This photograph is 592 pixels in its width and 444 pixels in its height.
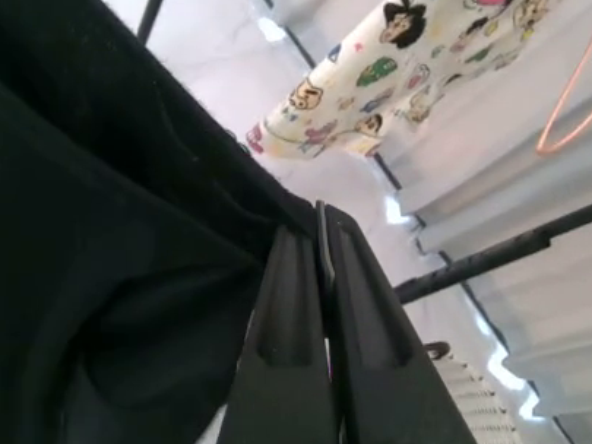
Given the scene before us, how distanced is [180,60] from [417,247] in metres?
0.957

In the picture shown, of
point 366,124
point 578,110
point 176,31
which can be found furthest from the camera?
point 176,31

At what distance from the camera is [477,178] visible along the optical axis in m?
1.418

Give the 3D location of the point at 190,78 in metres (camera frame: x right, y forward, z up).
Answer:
(-0.311, 1.375, 0.423)

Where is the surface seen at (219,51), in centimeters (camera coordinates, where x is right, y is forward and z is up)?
(-24.2, 148.5, 53.8)

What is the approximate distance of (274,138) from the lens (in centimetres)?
57.9

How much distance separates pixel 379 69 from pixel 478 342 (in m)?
1.278

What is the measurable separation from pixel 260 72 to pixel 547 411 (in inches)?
57.39

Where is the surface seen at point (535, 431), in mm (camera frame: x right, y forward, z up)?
(789, 1566, -693)

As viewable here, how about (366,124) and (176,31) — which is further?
(176,31)

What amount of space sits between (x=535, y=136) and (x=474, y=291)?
1.936ft

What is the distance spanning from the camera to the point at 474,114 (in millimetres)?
1404

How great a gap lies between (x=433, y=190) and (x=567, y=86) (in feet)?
1.579

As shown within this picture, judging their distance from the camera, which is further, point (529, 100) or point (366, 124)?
point (529, 100)

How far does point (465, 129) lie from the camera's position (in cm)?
144.4

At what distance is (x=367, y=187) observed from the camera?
1583mm

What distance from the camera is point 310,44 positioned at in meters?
1.658

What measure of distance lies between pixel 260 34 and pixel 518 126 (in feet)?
2.872

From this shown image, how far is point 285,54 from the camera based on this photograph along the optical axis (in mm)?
1637

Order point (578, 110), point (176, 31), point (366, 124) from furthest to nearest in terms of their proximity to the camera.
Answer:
1. point (176, 31)
2. point (578, 110)
3. point (366, 124)

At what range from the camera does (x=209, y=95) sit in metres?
1.387

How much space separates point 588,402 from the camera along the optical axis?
4.840 feet

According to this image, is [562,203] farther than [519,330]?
No
